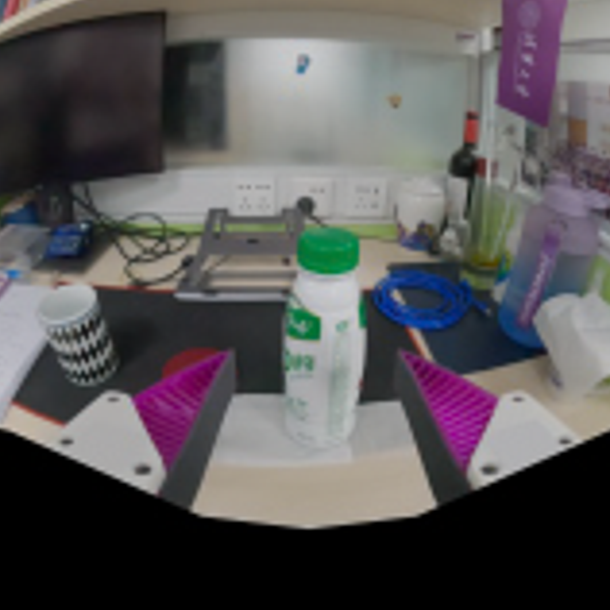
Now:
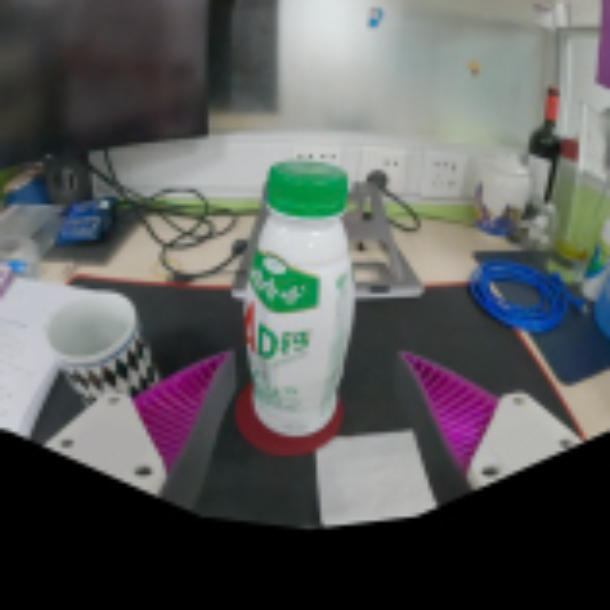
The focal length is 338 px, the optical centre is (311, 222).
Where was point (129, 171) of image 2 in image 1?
[103, 200]
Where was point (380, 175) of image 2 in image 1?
[307, 201]
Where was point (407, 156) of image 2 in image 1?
[332, 183]
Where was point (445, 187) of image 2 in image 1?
[368, 209]
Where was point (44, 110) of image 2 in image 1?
[35, 147]
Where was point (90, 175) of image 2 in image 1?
[72, 202]
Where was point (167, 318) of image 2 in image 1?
[126, 312]
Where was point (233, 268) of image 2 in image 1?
[180, 276]
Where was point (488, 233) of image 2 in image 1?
[407, 247]
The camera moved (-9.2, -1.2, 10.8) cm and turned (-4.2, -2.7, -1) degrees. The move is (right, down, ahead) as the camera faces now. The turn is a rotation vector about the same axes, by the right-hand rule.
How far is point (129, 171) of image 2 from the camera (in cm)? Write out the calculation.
In image 1: (103, 200)
Lens distortion: too large to triangulate
Estimated depth ≈ 56.0 cm
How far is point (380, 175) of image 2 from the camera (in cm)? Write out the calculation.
In image 1: (307, 201)
Lens distortion: small
Corrected for the turn = (307, 201) rotated by (4.2, 2.7, 1) degrees = (324, 176)
Shift in x = 324 − 380 = -56 px
Pixels from centre = 324 − 311 = 13 px
Depth = (focal length × move right − pixels from centre × move ahead) / shift = (338 × (-9.2) − 13 × 10.8) / (-56) = (-3109.6 − 140.4) / (-56) = -3250 / (-56) = 58.0 cm
